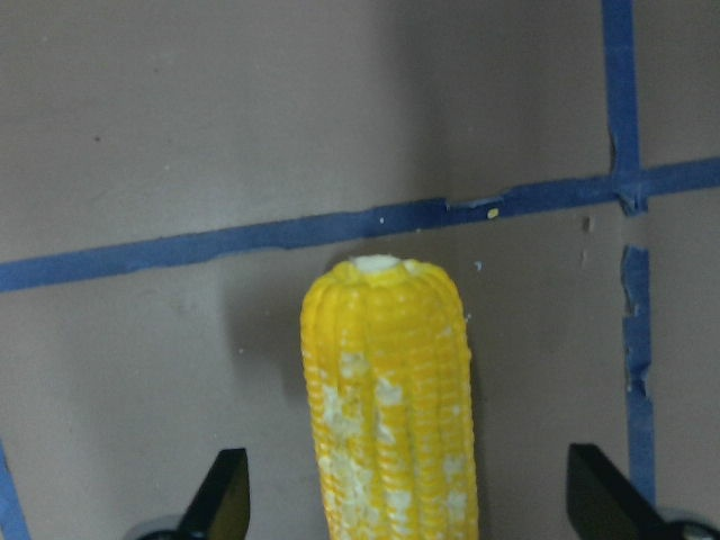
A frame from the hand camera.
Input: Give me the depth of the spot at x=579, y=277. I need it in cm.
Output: 18.3 centimetres.
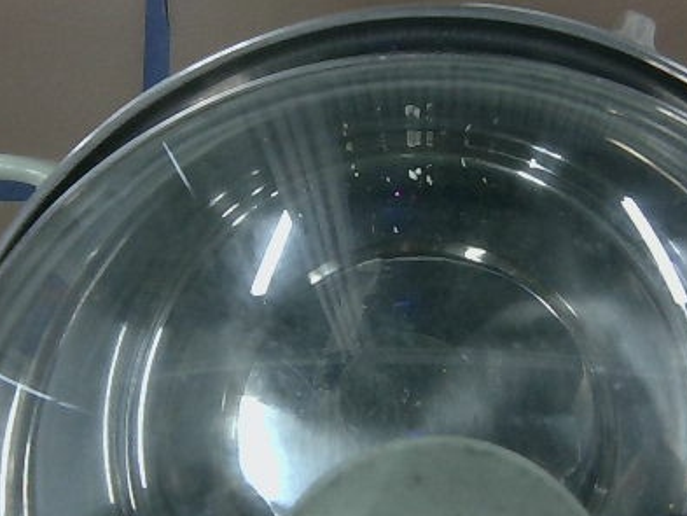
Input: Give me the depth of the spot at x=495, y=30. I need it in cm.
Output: 18.3 centimetres.
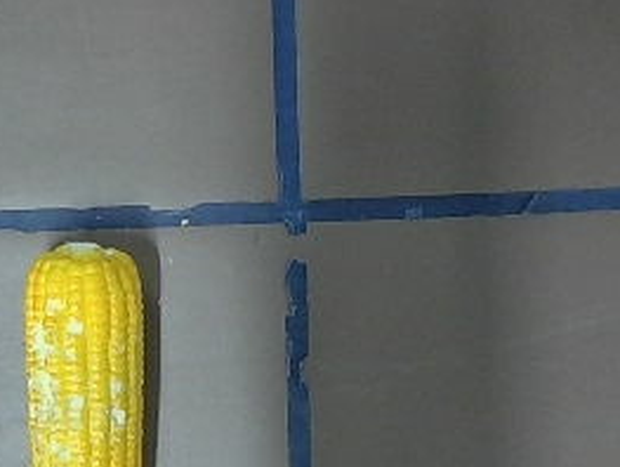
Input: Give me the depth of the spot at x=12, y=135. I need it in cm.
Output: 46.7 centimetres.
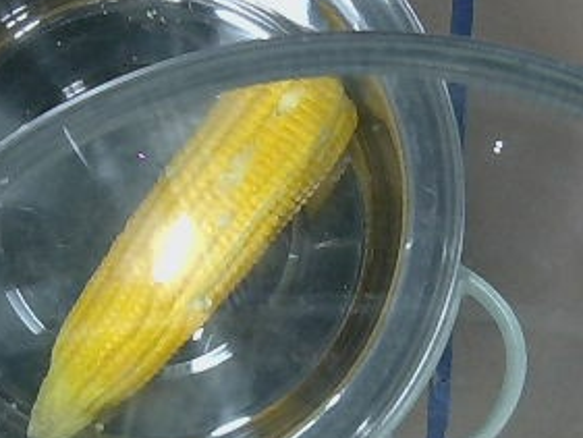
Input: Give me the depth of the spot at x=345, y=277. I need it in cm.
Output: 39.0 centimetres.
